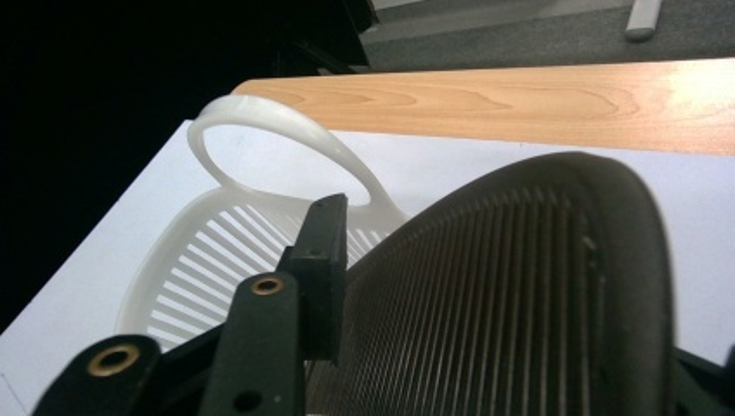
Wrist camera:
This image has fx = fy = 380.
closest between point (316, 130) and point (612, 77)	Point (316, 130).
distance to point (110, 108) minus distance to point (501, 129)	67 cm.
straight-line distance point (85, 269) to point (262, 87)	28 cm.
real distance point (383, 113) to point (110, 108)	92 cm.
Euclidean distance point (316, 130) to point (501, 129)	21 cm.
